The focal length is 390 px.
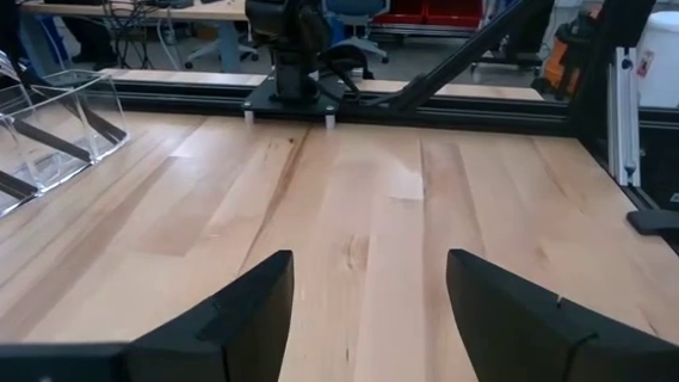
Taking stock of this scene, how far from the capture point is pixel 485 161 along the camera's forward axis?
0.42 meters

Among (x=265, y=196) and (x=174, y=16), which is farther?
(x=174, y=16)

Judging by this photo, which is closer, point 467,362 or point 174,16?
point 467,362

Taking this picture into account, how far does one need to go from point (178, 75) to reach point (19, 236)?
40.3cm

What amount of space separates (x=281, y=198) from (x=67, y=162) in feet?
0.76

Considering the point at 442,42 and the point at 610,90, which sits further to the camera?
the point at 442,42

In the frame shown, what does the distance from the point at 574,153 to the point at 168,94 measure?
0.53 m

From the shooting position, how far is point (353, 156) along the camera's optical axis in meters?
0.43

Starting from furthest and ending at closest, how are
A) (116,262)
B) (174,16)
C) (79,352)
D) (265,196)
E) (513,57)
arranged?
(513,57) > (174,16) > (265,196) > (116,262) > (79,352)

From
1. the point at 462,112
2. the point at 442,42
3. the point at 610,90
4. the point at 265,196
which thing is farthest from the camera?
the point at 442,42

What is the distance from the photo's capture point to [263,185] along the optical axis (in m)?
0.38

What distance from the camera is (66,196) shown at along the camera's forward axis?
36.4 cm

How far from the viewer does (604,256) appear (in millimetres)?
300

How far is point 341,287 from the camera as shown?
0.27m

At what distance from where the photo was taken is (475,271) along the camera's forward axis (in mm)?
89

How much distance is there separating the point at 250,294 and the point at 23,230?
34.9 centimetres

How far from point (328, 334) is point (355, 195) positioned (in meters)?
0.16

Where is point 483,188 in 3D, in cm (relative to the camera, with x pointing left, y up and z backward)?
(-14.2, 0.3, -38.0)

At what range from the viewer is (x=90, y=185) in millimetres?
381

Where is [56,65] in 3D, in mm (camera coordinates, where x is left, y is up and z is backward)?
(1767, 786, -2409)

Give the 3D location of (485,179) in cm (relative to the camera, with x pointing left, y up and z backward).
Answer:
(-14.8, 1.1, -39.3)

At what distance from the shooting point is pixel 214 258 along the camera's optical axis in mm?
294

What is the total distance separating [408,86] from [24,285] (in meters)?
0.42
